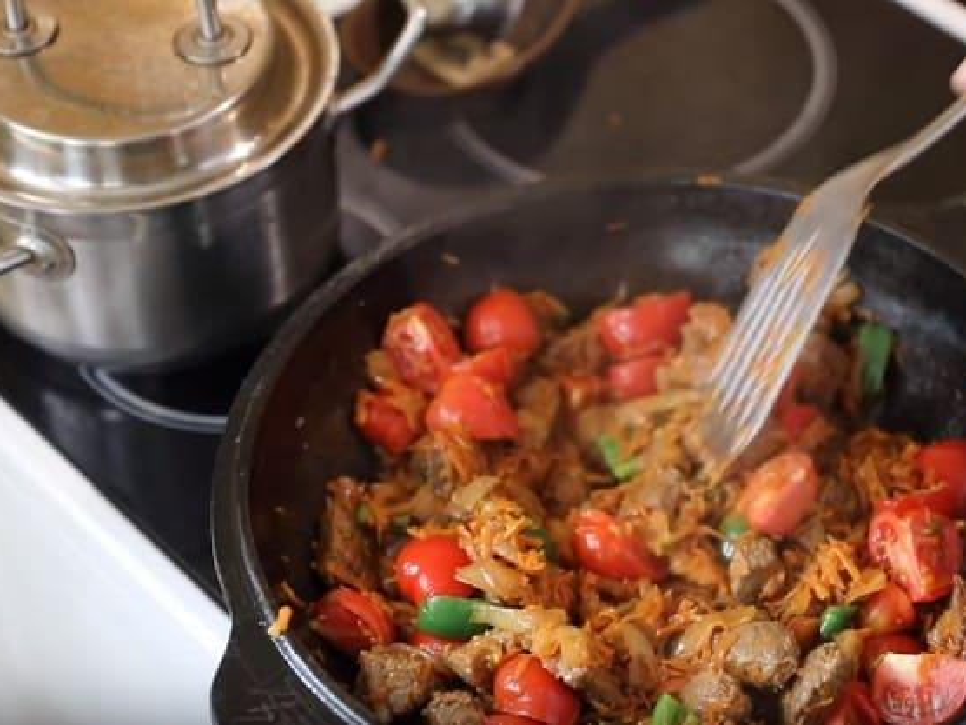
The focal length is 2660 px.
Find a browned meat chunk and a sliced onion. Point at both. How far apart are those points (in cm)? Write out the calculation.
Browned meat chunk: at (346, 539), depth ~ 91.9 cm
Sliced onion: at (711, 628), depth ~ 88.6 cm
Gap across the image ~ 12.8 cm
Depth gap = 91.9 - 88.6 = 3.3 cm
Distance = sqrt(gap across the image**2 + depth gap**2) = sqrt(12.8**2 + 3.3**2) = 13.2 cm
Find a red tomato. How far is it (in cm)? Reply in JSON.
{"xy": [916, 550], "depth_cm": 88.9}
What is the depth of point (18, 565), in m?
0.999
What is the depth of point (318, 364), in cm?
94.3
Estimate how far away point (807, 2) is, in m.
1.182
